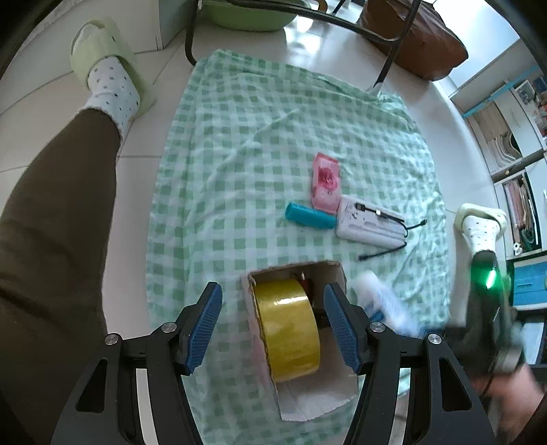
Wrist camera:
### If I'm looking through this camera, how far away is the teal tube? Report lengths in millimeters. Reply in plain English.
Close to 282 mm.

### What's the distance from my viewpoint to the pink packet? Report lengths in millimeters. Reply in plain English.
296 mm or so.

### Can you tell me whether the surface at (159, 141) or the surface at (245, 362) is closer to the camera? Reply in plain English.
That's the surface at (245, 362).

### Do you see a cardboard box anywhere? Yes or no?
Yes

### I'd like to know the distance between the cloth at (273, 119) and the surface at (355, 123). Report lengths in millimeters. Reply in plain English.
The distance is about 177 mm.

